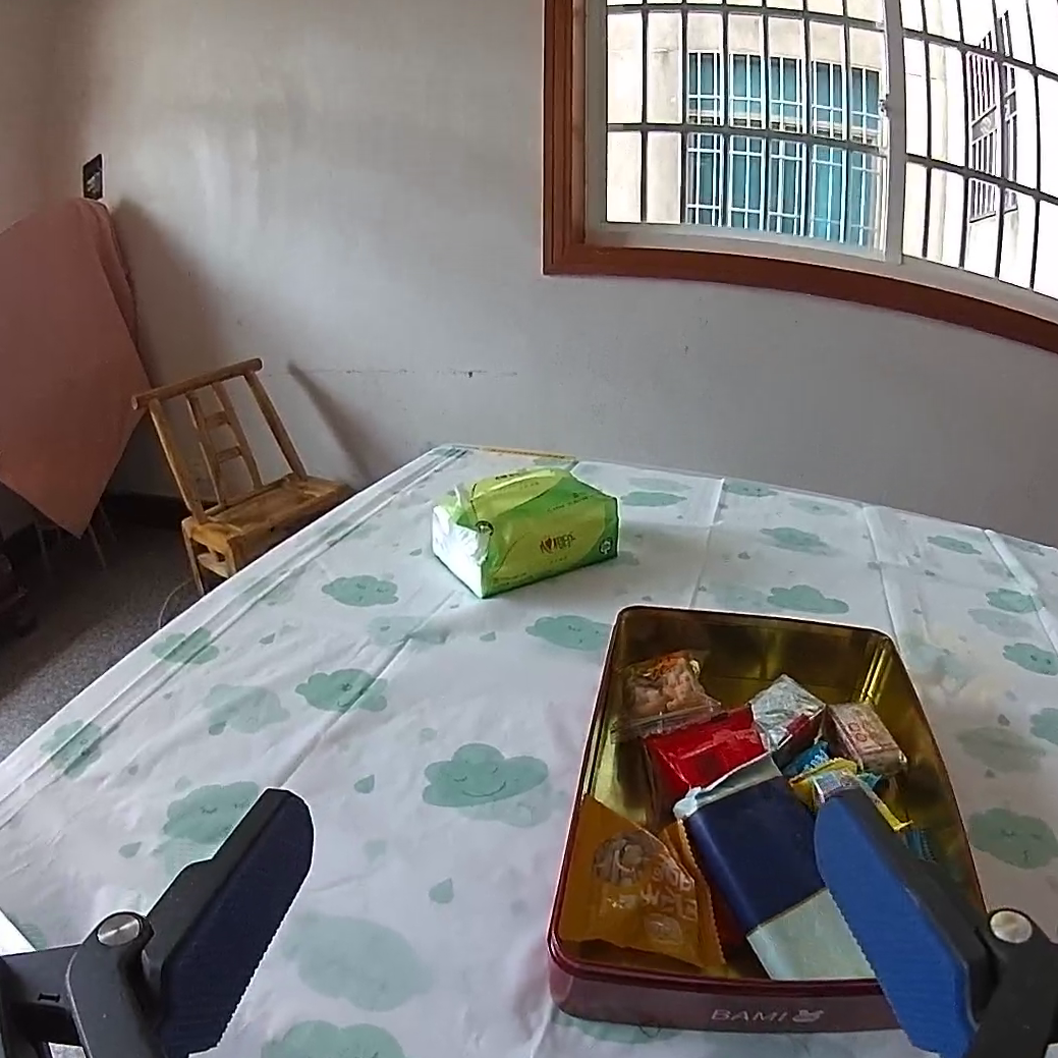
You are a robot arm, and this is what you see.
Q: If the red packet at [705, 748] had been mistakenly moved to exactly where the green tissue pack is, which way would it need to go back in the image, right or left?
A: right
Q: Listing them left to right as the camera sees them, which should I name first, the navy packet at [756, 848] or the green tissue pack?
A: the green tissue pack
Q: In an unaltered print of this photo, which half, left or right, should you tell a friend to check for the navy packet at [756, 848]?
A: right
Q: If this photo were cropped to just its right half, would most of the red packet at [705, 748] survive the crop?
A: yes
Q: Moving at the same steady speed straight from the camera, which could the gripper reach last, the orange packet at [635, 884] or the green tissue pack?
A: the green tissue pack
